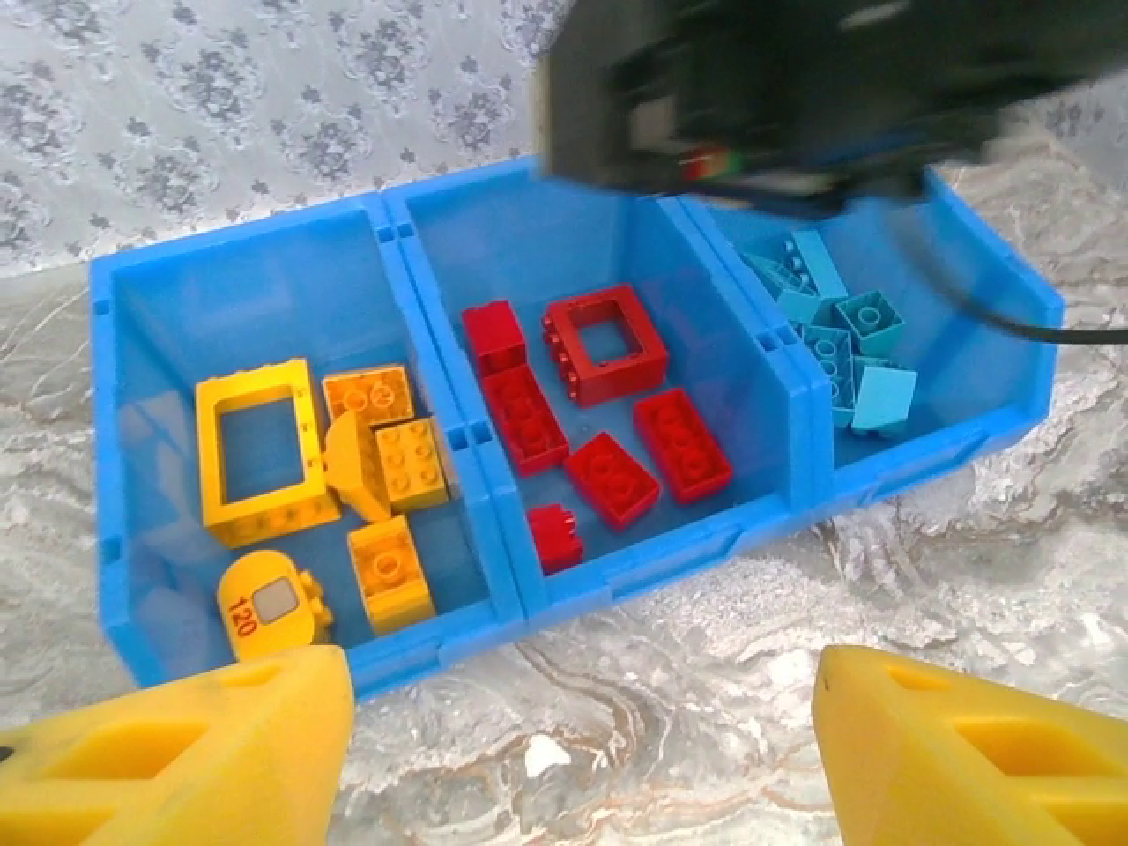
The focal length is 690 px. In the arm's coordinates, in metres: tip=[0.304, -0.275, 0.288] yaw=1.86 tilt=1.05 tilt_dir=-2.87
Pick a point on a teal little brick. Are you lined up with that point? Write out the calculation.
Teal little brick: at (875, 325)
Spot straight below the gripper: (562, 836)
Error right in the image ≈ 0.195 m
Error up in the image ≈ 0.278 m
Image right, in the arm's axes = (cos(yaw), sin(yaw)) = (cos(1.86), sin(1.86)) = (-0.285, 0.958)
Image up, in the arm's axes = (-sin(yaw), cos(yaw)) = (-0.958, -0.285)
Move = error right × image right + error up × image up = 0.195 × (-0.285, 0.958) + 0.278 × (-0.958, -0.285) = (-0.322, 0.108) m
New position = tip + move = (0.304, -0.275) + (-0.322, 0.108) = (-0.018, -0.167) m
Distance to move = √((-0.322)² + 0.108²) = 0.340 m
Lined up (within 0.02 m)? 0.340 ≥ 0.02, so no
